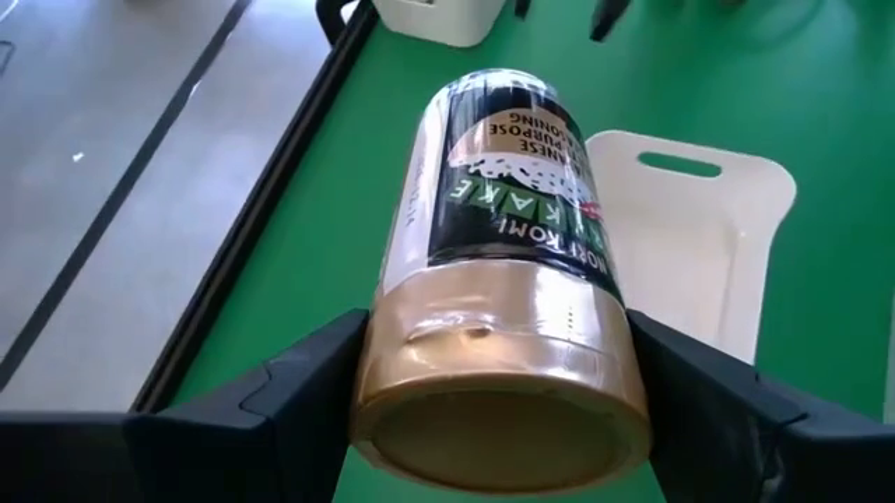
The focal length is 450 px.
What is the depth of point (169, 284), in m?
1.439
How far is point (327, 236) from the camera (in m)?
0.422
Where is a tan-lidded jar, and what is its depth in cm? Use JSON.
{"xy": [505, 336], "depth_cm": 7.2}
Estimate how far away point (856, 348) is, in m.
0.323
